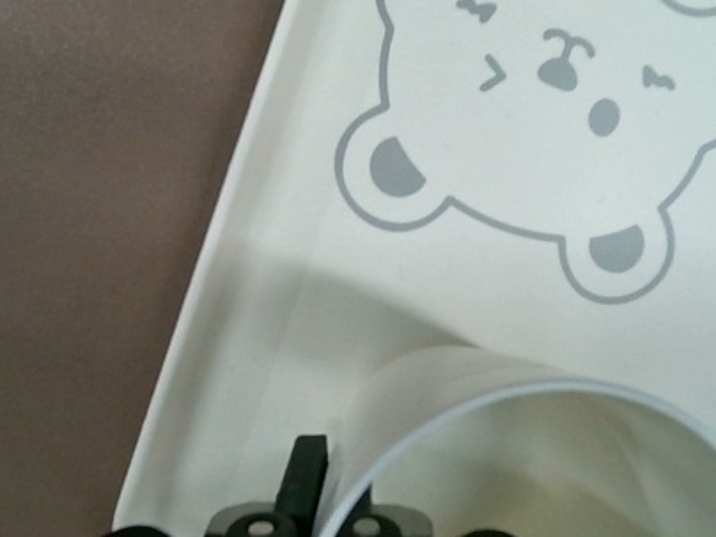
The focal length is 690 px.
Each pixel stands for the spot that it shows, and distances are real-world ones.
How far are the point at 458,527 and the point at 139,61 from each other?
0.146 metres

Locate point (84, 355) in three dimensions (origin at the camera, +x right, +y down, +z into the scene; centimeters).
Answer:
(-6.9, 2.2, 17.6)

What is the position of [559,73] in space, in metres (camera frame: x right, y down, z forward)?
(0.051, -0.049, 0.171)

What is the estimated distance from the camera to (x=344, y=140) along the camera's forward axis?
0.556 ft

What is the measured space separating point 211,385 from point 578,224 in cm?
10.3

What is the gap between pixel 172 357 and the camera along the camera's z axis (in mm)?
169

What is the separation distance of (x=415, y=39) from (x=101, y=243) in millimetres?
93

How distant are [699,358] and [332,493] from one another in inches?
4.48

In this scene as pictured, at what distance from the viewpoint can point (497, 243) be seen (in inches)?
6.93

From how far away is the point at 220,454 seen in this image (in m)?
0.177

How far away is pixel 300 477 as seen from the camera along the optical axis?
0.467ft

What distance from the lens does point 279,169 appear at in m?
0.169

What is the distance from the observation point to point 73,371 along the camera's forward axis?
17.7cm

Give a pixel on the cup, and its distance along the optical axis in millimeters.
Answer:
[583,518], 178 millimeters

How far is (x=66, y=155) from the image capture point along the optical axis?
0.169m
